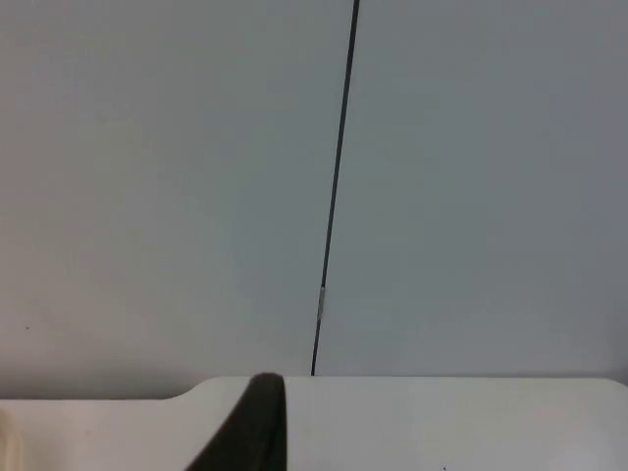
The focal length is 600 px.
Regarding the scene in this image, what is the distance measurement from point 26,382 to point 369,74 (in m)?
0.494

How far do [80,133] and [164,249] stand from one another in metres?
0.127

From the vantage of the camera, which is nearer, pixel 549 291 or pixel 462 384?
pixel 549 291

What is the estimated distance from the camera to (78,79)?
0.427 m

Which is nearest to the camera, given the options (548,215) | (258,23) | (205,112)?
(258,23)

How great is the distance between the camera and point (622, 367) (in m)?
0.701

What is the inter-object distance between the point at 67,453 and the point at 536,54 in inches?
21.56

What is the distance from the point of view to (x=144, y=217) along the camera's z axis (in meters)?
0.513

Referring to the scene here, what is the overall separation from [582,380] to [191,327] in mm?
452

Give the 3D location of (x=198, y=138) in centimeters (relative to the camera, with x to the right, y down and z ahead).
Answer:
(-8.8, -8.8, 46.3)

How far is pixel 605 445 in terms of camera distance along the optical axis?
0.638 metres

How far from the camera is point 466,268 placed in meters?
0.576

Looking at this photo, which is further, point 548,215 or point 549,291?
point 549,291

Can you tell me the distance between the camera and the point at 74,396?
0.676m

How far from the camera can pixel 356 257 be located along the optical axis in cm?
55.8

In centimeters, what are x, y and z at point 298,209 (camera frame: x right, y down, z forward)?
(-1.2, -3.7, 51.5)

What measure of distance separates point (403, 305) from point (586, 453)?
24.9 cm

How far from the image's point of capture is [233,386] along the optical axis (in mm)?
660

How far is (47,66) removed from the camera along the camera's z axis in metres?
0.419

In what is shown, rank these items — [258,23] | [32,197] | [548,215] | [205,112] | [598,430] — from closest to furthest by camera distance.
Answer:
[258,23] < [205,112] < [32,197] < [548,215] < [598,430]

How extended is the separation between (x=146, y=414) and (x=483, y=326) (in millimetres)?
366

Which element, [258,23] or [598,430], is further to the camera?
[598,430]

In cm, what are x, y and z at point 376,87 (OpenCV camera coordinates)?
(4.7, -12.2, 44.3)
